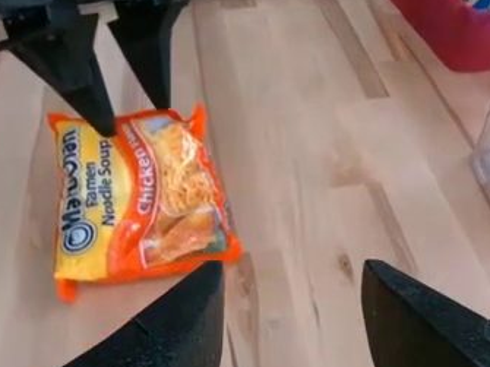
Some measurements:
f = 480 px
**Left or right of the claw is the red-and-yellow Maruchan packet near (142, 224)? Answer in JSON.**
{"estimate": "left"}

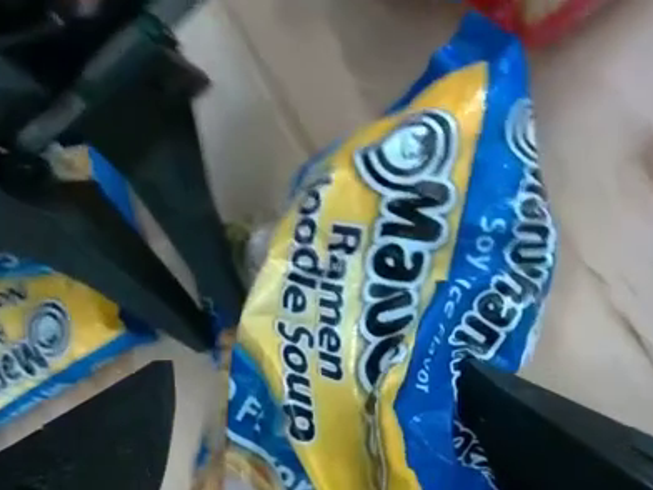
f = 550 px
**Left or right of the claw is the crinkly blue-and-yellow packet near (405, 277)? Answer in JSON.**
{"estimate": "right"}

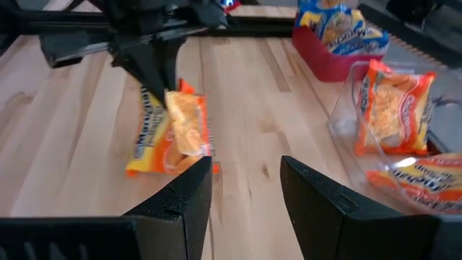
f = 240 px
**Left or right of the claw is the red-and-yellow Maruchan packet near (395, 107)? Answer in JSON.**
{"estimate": "right"}

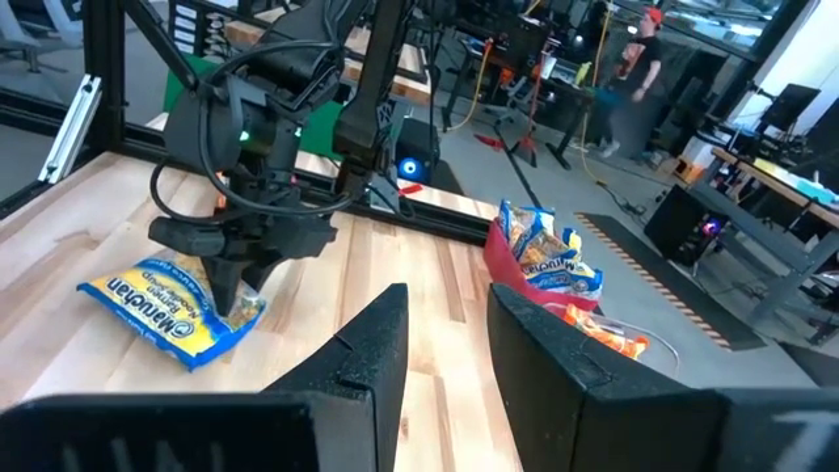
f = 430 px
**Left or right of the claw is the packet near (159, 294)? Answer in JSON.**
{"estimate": "left"}

